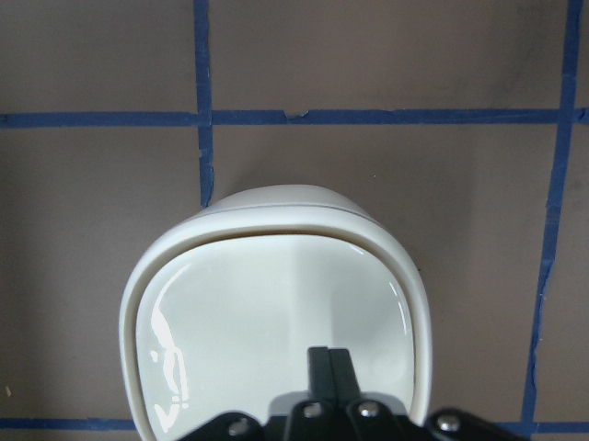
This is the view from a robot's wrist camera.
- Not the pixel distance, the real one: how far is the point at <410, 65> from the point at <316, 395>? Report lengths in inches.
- 9.1 in.
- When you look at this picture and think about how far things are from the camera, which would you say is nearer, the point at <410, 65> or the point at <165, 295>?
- The point at <165, 295>.
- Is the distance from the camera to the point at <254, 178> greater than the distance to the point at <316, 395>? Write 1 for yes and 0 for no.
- 1
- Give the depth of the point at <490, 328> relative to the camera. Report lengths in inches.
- 12.6 in.
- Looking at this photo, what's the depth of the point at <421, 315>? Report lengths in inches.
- 6.9 in.
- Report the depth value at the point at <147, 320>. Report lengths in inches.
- 6.9 in.
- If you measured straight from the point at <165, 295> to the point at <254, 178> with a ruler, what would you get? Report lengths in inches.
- 5.6 in.
